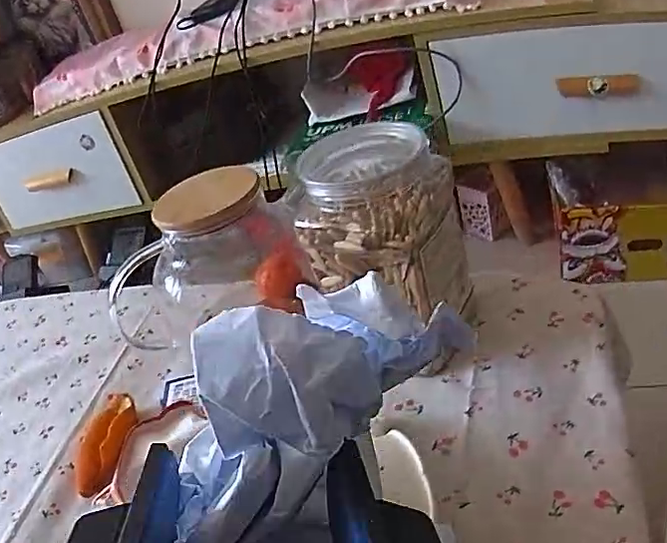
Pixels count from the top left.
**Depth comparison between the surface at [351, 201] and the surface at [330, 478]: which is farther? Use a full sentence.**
From the camera's viewpoint, the farther of the surface at [351, 201] and the surface at [330, 478] is the surface at [351, 201].

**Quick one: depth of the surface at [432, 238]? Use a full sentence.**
The camera sees the surface at [432, 238] at a depth of 15 in.

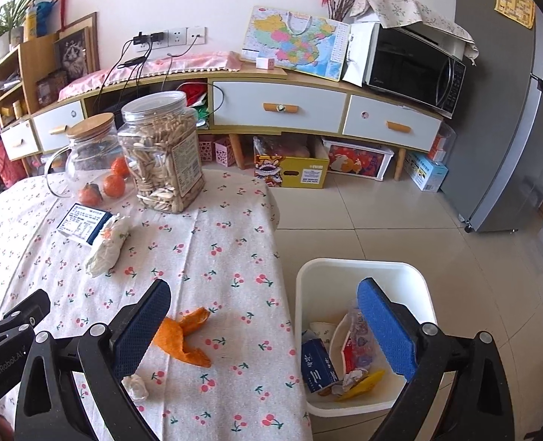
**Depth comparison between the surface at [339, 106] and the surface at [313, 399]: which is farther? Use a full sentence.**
From the camera's viewpoint, the farther of the surface at [339, 106] and the surface at [313, 399] is the surface at [339, 106].

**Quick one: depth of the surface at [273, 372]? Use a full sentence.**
The camera sees the surface at [273, 372] at a depth of 7 in.

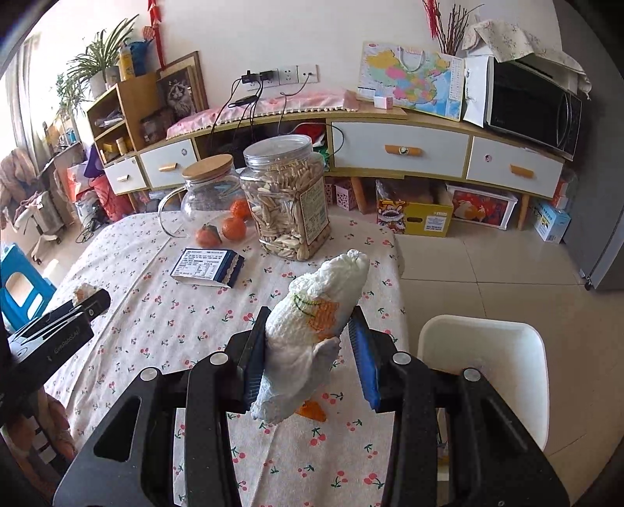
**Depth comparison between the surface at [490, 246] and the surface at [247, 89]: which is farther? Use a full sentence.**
From the camera's viewpoint, the farther of the surface at [490, 246] and the surface at [247, 89] is the surface at [247, 89].

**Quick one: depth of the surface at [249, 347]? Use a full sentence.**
The camera sees the surface at [249, 347] at a depth of 3 in.

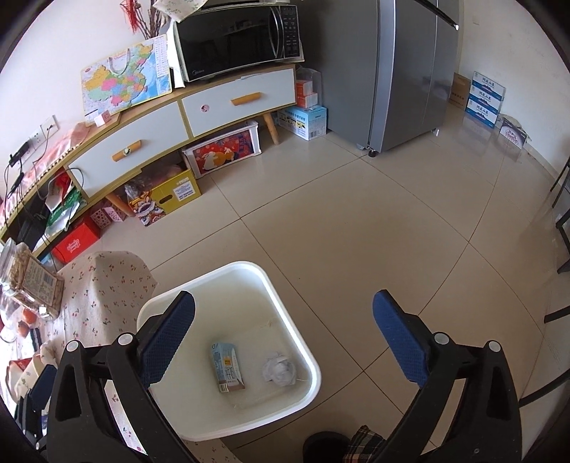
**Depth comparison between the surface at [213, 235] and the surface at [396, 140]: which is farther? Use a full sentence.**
From the camera's viewpoint, the farther of the surface at [213, 235] and the surface at [396, 140] is the surface at [396, 140].

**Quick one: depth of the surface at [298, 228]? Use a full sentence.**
The camera sees the surface at [298, 228] at a depth of 27 in.

